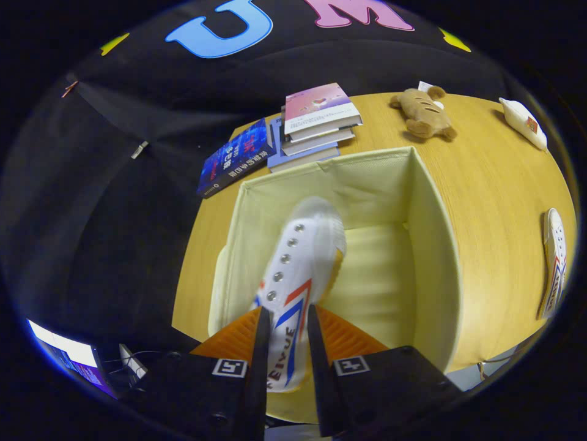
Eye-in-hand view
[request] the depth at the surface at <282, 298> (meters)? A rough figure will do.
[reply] 0.14m
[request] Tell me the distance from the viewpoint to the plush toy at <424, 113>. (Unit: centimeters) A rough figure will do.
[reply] 30cm
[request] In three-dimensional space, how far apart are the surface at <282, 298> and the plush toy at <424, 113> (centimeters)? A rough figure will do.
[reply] 47cm
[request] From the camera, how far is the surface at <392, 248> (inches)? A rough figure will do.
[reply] 11in
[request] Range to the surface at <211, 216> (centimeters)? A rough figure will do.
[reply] 52cm
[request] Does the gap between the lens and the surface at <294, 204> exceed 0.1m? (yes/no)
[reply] yes
